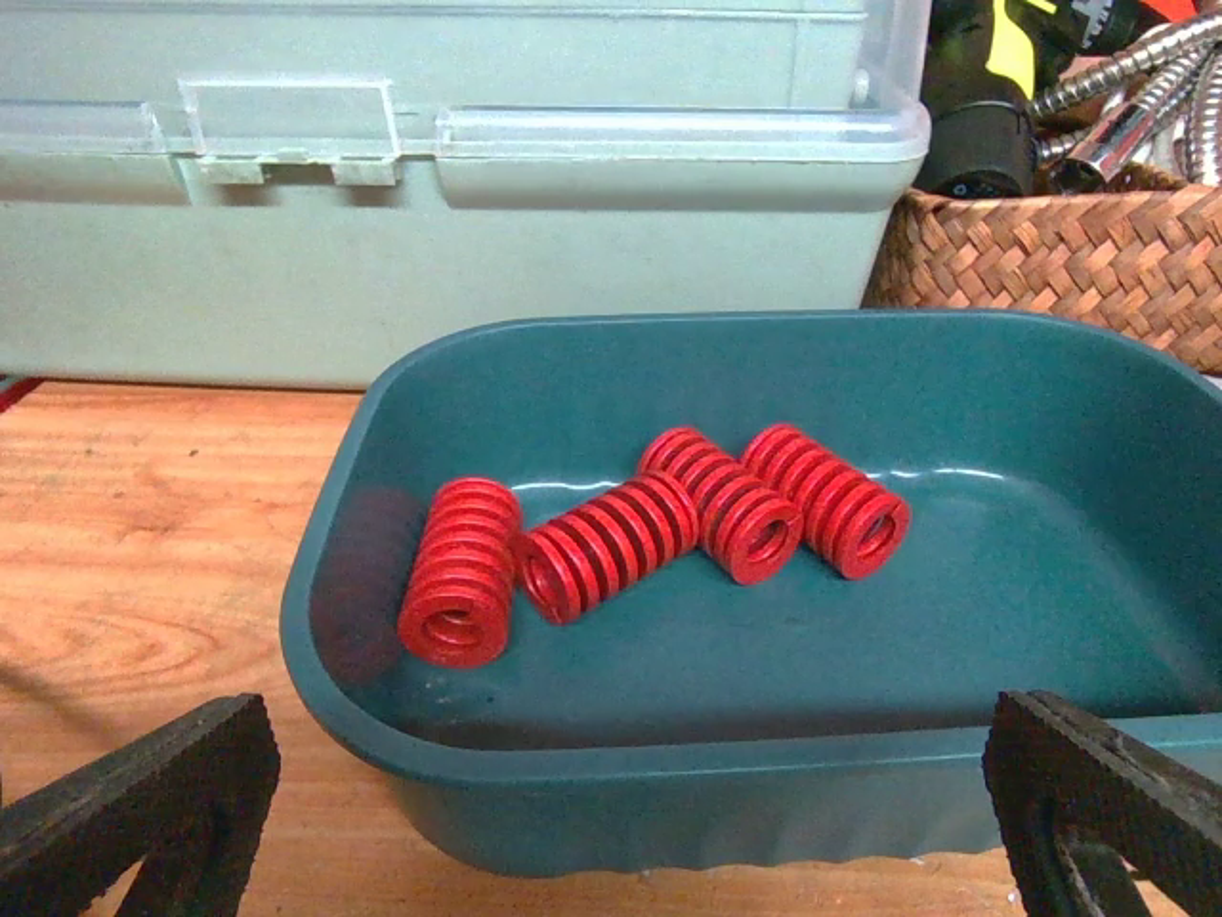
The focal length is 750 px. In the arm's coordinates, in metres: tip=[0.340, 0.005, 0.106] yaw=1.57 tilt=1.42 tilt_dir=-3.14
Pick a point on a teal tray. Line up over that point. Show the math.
Teal tray: at (573, 803)
Where the gripper would land: below the image
Offset right in the image ≈ -0.010 m
Offset up in the image ≈ 0.015 m
Image right, in the arm's axes = (cos(yaw), sin(yaw)) = (cos(1.57), sin(1.57)) = (0.001, 1.000)
Image up, in the arm's axes = (-sin(yaw), cos(yaw)) = (-1.000, 0.001)
Move = offset right · image right + offset up · image up = -0.010 · (0.001, 1.000) + 0.015 · (-1.000, 0.001) = (-0.015, -0.010) m
New position = tip + move = (0.340, 0.005) + (-0.015, -0.010) = (0.325, -0.005) m
Length of the move = √((-0.015)² + (-0.010)²) = 0.018 m
Lined up to begin with (within 0.02 m)? 0.018 < 0.02, so yes
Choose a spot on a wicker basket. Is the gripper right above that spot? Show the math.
Wicker basket: at (1070, 249)
Where the gripper would land: below the image
Offset right in the image ≈ 0.173 m
Offset up in the image ≈ 0.232 m
Image right, in the arm's axes = (cos(yaw), sin(yaw)) = (cos(1.57), sin(1.57)) = (0.001, 1.000)
Image up, in the arm's axes = (-sin(yaw), cos(yaw)) = (-1.000, 0.001)
Move = offset right · image right + offset up · image up = 0.173 · (0.001, 1.000) + 0.232 · (-1.000, 0.001) = (-0.232, 0.173) m
New position = tip + move = (0.340, 0.005) + (-0.232, 0.173) = (0.108, 0.178) m
Length of the move = √((-0.232)² + 0.173²) = 0.289 m
Lined up (within 0.02 m)? 0.289 ≥ 0.02, so no
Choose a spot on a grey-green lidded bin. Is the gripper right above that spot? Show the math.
Grey-green lidded bin: at (478, 211)
Where the gripper would land: below the image
Offset right in the image ≈ -0.055 m
Offset up in the image ≈ 0.207 m
Image right, in the arm's axes = (cos(yaw), sin(yaw)) = (cos(1.57), sin(1.57)) = (0.001, 1.000)
Image up, in the arm's axes = (-sin(yaw), cos(yaw)) = (-1.000, 0.001)
Move = offset right · image right + offset up · image up = -0.055 · (0.001, 1.000) + 0.207 · (-1.000, 0.001) = (-0.207, -0.055) m
New position = tip + move = (0.340, 0.005) + (-0.207, -0.055) = (0.133, -0.050) m
Length of the move = √((-0.207)² + (-0.055)²) = 0.214 m
Lined up (within 0.02 m)? 0.214 ≥ 0.02, so no
